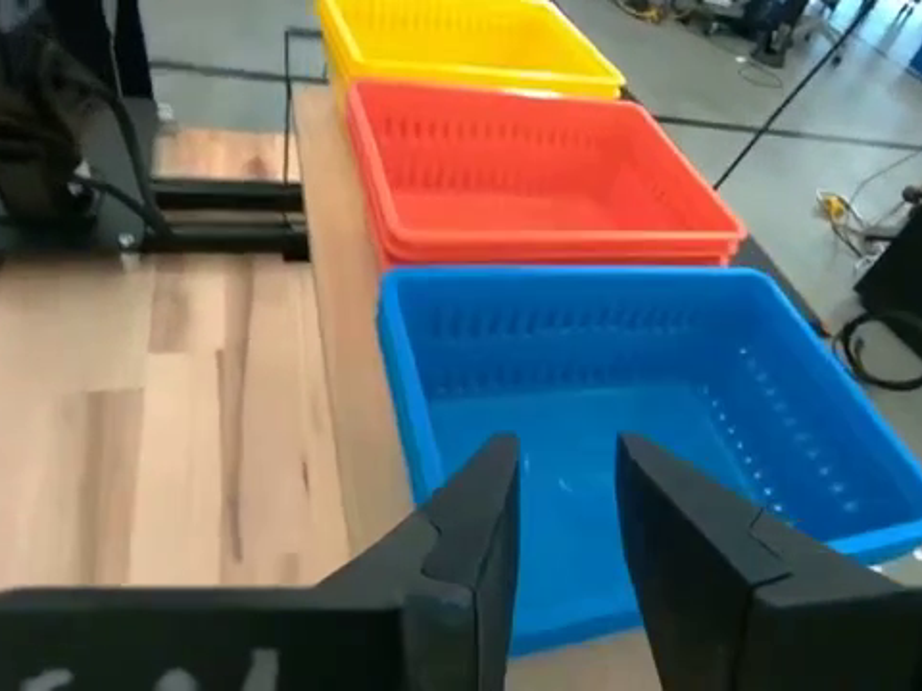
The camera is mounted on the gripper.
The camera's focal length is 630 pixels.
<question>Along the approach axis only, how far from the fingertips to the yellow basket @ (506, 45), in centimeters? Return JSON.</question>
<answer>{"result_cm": 36.1}</answer>
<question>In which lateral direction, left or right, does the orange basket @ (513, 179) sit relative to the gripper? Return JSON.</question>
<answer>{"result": "left"}</answer>
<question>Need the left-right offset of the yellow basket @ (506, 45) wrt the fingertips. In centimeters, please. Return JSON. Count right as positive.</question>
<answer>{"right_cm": -1.7}</answer>
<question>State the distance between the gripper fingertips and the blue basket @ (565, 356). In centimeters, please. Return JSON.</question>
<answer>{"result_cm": 13.7}</answer>
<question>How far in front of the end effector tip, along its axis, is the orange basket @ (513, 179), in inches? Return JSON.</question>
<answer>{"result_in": 9.7}</answer>
